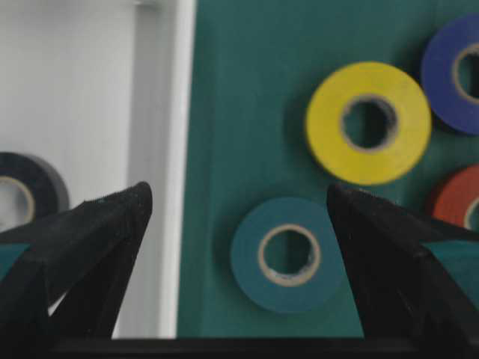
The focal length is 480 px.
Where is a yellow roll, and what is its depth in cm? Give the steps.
Pixel: (376, 82)
Endpoints: (306, 123), (430, 123)
Span in pixels = 430 - 306 = 124 px
Real span ≈ 7.5 cm
Distance = focal length · real span / span in pixels = 480 · 7.5 / 124 = 29.0 cm
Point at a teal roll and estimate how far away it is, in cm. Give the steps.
Pixel: (298, 292)
Endpoints: (266, 201), (303, 311)
Span in pixels = √((303 - 266)² + (311 - 201)²) = 116 px
Real span ≈ 7.1 cm
Distance = focal length · real span / span in pixels = 480 · 7.1 / 116 = 29.4 cm
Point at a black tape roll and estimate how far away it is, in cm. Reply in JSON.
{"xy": [32, 175], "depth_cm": 28.8}
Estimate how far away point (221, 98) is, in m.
0.315
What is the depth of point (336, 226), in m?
0.154
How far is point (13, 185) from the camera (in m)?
0.295
